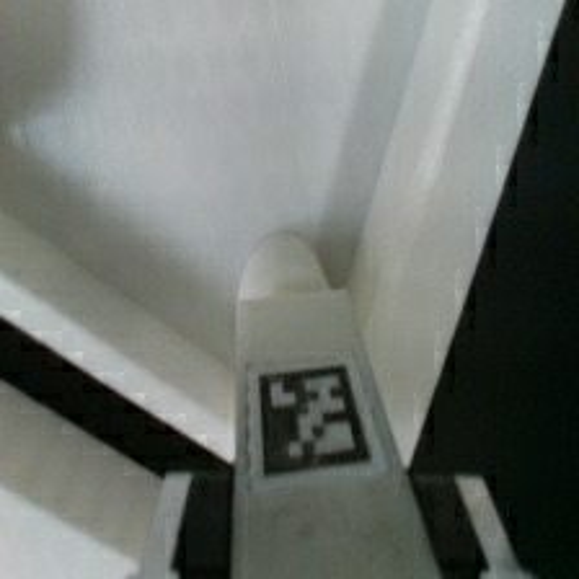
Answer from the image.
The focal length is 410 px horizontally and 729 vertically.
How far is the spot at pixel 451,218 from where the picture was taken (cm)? 12.4 centimeters
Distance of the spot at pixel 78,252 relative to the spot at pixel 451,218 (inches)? 4.7 inches
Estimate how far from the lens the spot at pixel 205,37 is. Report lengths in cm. 13.1 centimeters
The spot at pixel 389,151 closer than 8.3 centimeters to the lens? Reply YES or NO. NO
